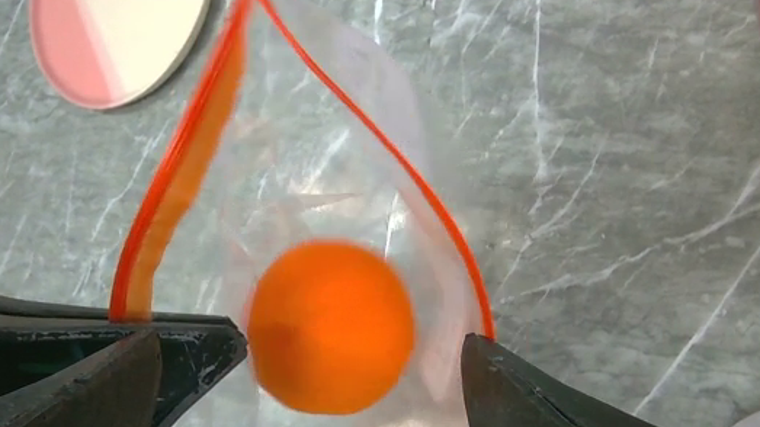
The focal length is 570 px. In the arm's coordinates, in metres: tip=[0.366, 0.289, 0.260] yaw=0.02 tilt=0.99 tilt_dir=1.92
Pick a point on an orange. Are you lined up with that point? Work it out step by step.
Orange: pixel (332, 330)
Where the gripper would land, going straight down: (490, 320)
Gap right in the image ~ -0.027 m
Gap up in the image ~ 0.001 m
Image right, in the arm's axes = (cos(yaw), sin(yaw)) = (cos(0.02), sin(0.02)) = (1.000, 0.020)
Image up, in the arm's axes = (-sin(yaw), cos(yaw)) = (-0.020, 1.000)
Move = gap right * image right + gap up * image up = -0.027 * (1.000, 0.020) + 0.001 * (-0.020, 1.000) = (-0.027, 0.000) m
Goal = tip + move = (0.366, 0.289) + (-0.027, 0.000) = (0.339, 0.289) m
Distance to move = sqrt((-0.027)**2 + 0.000**2) = 0.027 m
Lined up (within 0.02 m)? 0.027 >= 0.02, so no
